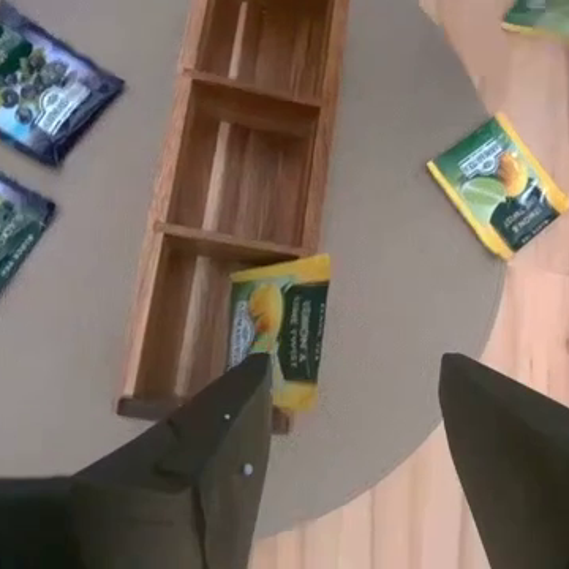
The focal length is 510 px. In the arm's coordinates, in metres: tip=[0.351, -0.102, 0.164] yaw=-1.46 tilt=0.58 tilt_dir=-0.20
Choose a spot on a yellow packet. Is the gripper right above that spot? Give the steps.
Yellow packet: at (282, 329)
Where the gripper would land: (288, 377)
Gap right in the image ≈ -0.003 m
Gap up in the image ≈ 0.021 m
Image right, in the arm's axes = (cos(yaw), sin(yaw)) = (cos(-1.46), sin(-1.46)) = (0.111, -0.994)
Image up, in the arm's axes = (-sin(yaw), cos(yaw)) = (0.994, 0.111)
Move = gap right × image right + gap up × image up = -0.003 × (0.111, -0.994) + 0.021 × (0.994, 0.111) = (0.021, 0.005) m
Goal = tip + move = (0.351, -0.102) + (0.021, 0.005) = (0.372, -0.097) m
Length of the move = √(0.021² + 0.005²) = 0.022 m
Lined up (within 0.02 m)? 0.022 ≥ 0.02, so no
